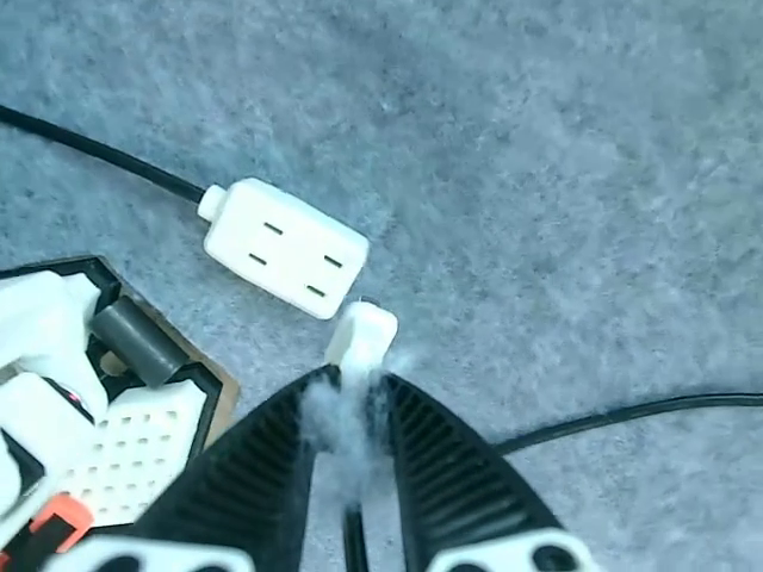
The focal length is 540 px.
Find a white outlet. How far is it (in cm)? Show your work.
Location: (287, 247)
Edge pixels: (202, 201), (352, 283)
Apparent size = √((352 - 202)² + (283 - 201)²) = 171 px
Physical size ≈ 5.7 cm
Distance from the camera = focal length · physical size / apparent size = 540 · 5.7 / 171 = 18.0 cm
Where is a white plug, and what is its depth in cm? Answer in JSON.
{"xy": [364, 333], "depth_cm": 12.6}
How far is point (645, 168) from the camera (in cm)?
18.2
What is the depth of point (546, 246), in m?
0.189
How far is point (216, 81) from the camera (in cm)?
17.5
